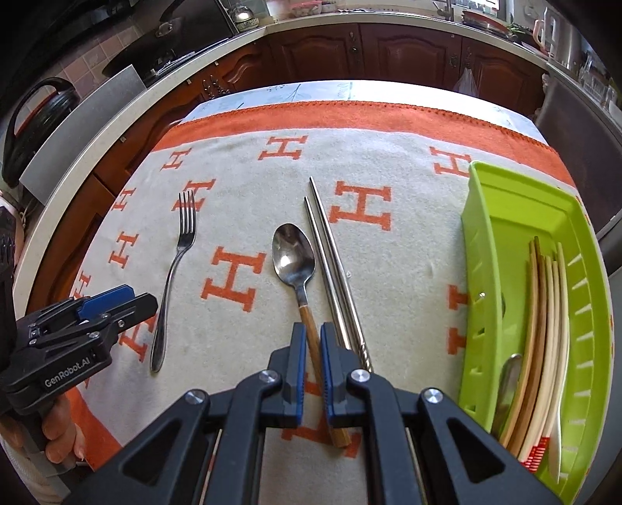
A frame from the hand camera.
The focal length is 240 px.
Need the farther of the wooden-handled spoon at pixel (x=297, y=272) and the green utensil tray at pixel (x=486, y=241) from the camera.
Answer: My answer is the wooden-handled spoon.
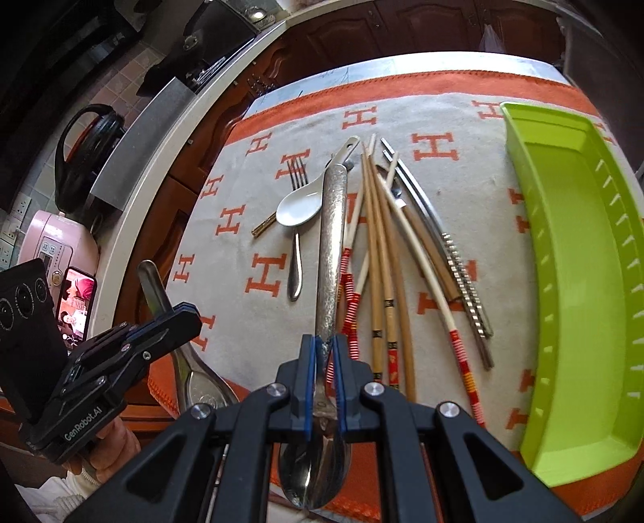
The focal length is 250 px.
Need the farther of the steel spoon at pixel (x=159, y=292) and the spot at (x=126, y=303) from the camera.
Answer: My answer is the spot at (x=126, y=303).
